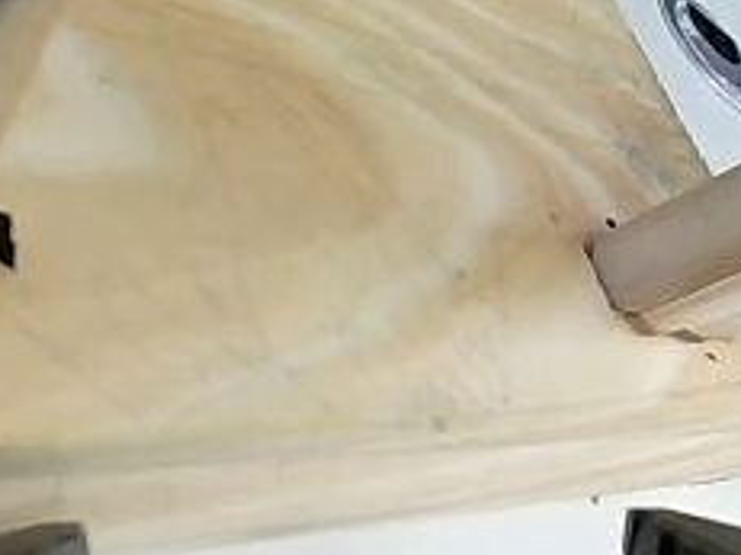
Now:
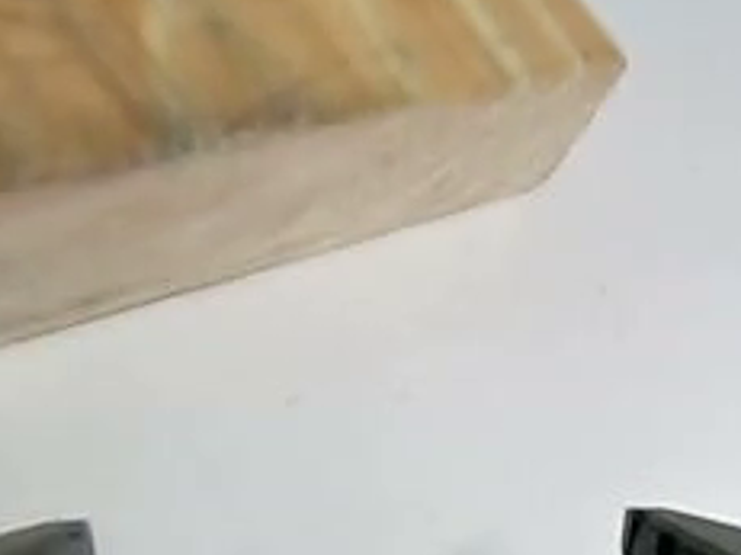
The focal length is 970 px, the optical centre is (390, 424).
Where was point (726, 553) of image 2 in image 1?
on the gripper
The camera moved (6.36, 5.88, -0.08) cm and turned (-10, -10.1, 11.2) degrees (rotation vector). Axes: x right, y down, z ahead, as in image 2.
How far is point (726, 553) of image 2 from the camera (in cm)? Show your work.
Same point in image 1: it moves with the camera, so can't triangulate
Depth ≈ 8.2 cm
